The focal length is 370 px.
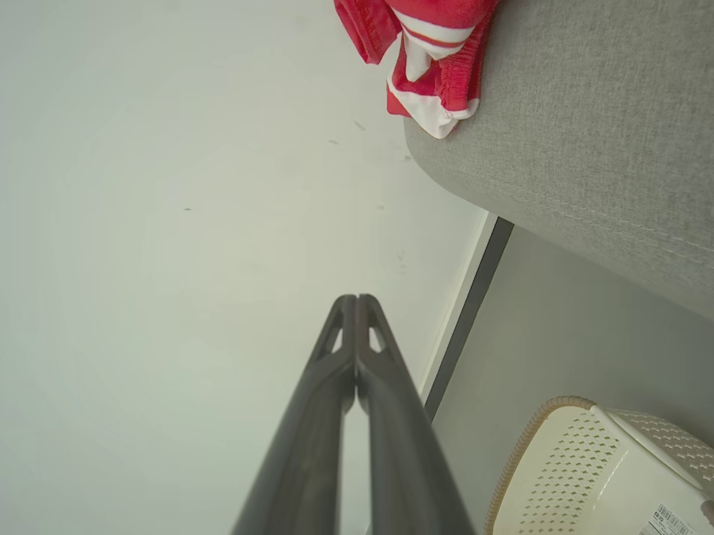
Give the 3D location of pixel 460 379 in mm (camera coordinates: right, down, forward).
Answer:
(237, 260, 807)

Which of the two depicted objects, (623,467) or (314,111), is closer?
(623,467)

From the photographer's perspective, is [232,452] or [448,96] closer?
[448,96]

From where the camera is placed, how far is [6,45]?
1.557 ft

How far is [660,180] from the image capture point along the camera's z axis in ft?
0.46

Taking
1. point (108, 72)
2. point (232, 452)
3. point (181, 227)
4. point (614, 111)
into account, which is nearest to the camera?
point (614, 111)

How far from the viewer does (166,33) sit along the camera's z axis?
50.4 centimetres

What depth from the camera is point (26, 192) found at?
21.48 inches

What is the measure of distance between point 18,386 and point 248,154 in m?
0.63

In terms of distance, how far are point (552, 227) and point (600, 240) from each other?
0.154 feet

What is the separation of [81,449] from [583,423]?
0.96 meters

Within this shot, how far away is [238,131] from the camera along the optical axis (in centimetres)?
56.7

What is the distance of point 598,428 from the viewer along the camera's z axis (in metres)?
0.41

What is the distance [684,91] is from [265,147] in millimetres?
540

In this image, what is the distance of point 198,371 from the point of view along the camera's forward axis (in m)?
0.72

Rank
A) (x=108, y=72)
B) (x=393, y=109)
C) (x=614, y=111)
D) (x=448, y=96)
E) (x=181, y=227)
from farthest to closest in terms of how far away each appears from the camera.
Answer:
(x=181, y=227), (x=108, y=72), (x=393, y=109), (x=448, y=96), (x=614, y=111)

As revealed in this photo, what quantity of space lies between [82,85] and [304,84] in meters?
0.30

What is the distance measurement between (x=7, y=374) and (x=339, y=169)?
28.53 inches

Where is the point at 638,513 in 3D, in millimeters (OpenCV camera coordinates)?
(362, 315, 408)

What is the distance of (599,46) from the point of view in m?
0.16

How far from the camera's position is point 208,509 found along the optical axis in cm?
88.9

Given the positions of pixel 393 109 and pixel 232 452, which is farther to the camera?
pixel 232 452

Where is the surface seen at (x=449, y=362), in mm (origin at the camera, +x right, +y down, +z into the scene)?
(214, 223, 815)
